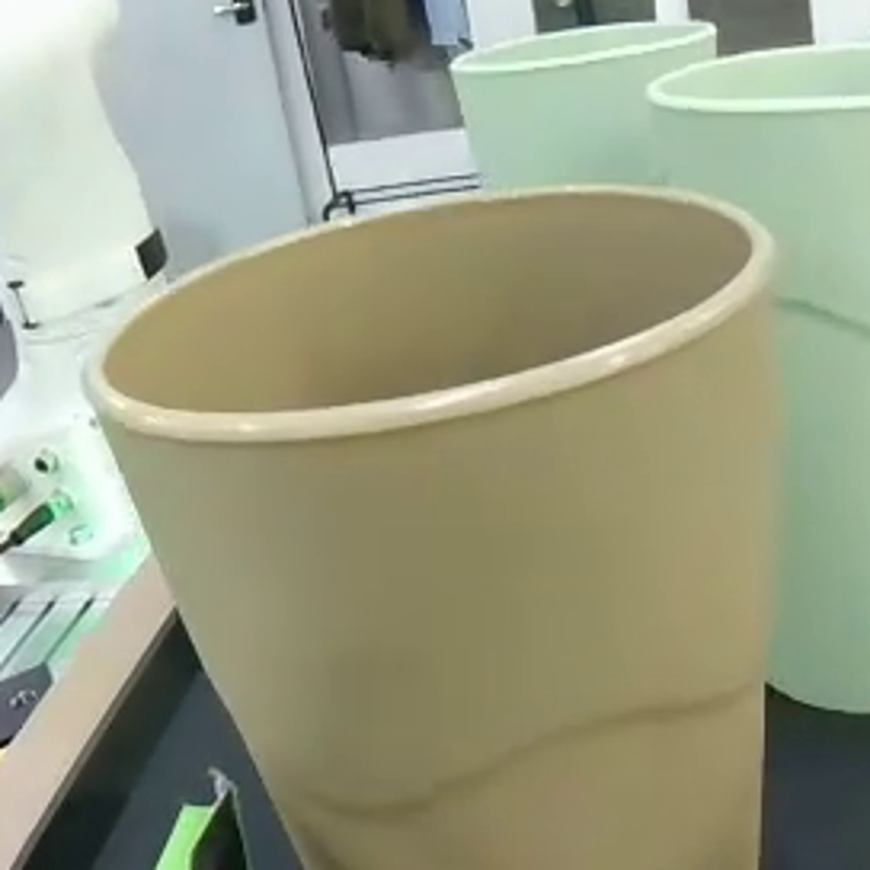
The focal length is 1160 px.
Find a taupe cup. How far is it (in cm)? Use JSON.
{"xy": [446, 455], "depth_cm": 10.5}
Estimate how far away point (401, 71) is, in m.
3.887
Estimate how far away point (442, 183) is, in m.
4.065
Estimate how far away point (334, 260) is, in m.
0.175
